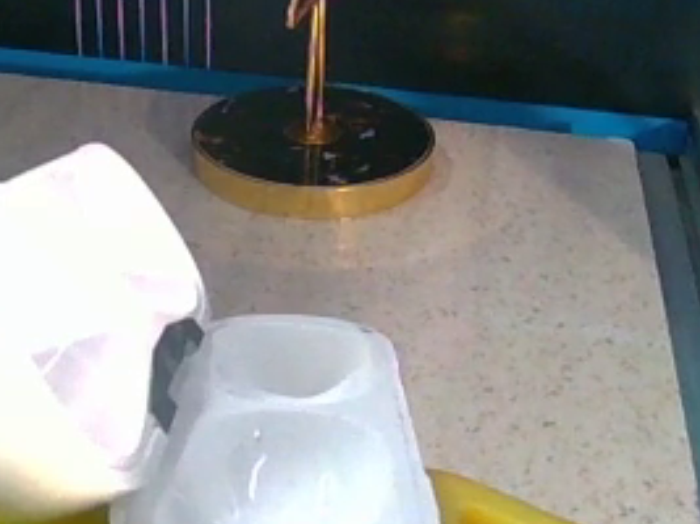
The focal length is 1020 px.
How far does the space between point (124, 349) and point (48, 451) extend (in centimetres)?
1.1

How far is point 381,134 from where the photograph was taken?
64.8 centimetres

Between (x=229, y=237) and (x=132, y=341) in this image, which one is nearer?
(x=132, y=341)

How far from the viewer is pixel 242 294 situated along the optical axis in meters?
0.525

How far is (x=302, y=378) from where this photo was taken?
0.077 m

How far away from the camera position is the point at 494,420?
0.456 metres

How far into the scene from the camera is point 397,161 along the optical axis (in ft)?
2.028

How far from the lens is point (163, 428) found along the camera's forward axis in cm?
6.9

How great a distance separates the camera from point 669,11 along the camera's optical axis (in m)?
0.720

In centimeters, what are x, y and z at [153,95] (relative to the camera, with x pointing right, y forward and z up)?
(-14.5, 73.3, 12.2)

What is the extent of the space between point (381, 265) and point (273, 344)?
48.0 centimetres

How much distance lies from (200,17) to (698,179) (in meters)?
0.381

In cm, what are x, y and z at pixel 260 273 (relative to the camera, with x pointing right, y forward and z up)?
(-4.8, 54.3, -0.6)

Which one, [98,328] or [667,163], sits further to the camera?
[667,163]

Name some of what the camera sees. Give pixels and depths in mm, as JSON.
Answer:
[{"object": "white case", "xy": [271, 517], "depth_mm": 64}]

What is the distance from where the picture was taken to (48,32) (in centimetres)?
80.9

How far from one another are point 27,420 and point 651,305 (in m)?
0.510

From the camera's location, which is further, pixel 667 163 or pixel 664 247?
pixel 667 163
